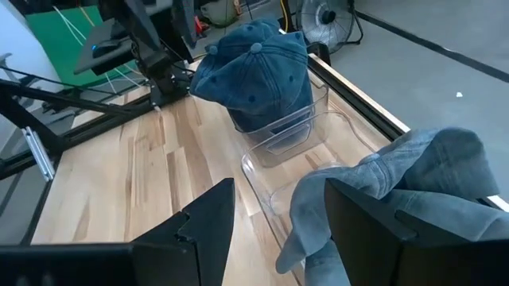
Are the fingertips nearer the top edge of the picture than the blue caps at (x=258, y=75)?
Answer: No
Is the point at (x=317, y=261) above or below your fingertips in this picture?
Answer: Below
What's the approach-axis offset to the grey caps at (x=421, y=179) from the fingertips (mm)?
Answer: 119 millimetres
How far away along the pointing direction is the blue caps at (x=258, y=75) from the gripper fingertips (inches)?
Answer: 11.2 inches
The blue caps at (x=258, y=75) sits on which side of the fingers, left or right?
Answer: Left
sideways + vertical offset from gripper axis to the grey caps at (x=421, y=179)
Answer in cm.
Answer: Right 14.3 centimetres; down 6.1 centimetres
